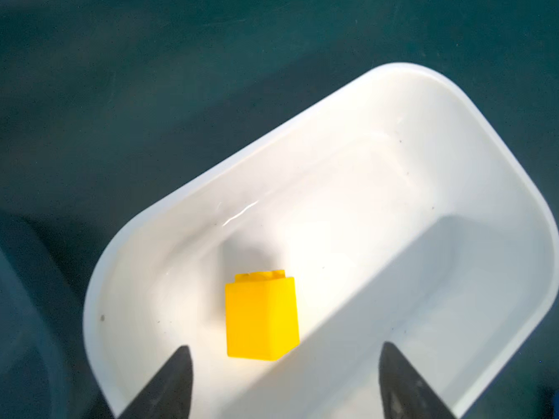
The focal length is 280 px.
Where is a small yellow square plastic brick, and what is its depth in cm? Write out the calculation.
Location: (261, 294)
Edge pixels: (225, 318), (296, 314)
Size in pixels = √((296 − 225)² + (318 − 314)²) = 71 px
True size ≈ 4.1 cm
Depth = focal length × true size / size in pixels = 280 × 4.1 / 71 = 16.2 cm
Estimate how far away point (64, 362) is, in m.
0.117
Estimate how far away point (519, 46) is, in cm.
27.9
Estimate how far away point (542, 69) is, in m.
0.277
